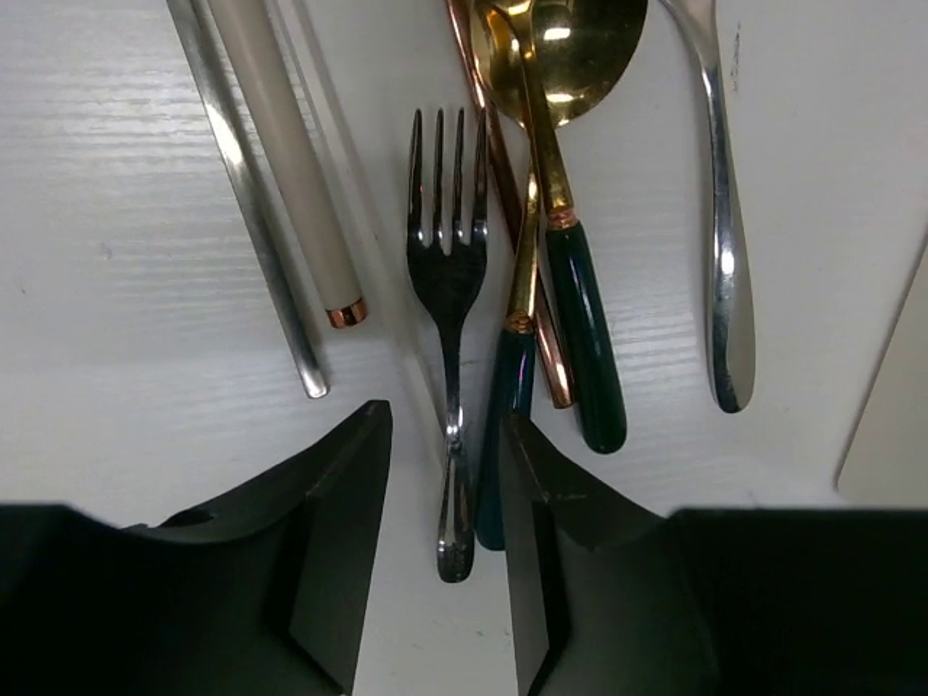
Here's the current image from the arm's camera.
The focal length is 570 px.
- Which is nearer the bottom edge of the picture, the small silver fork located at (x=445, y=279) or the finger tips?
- The finger tips.
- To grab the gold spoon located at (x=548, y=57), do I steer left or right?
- Right.
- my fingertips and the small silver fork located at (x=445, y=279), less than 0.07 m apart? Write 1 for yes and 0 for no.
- 1
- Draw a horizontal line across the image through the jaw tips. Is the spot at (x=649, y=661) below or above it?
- Below.
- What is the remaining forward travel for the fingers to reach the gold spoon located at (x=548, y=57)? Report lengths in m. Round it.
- 0.06 m.
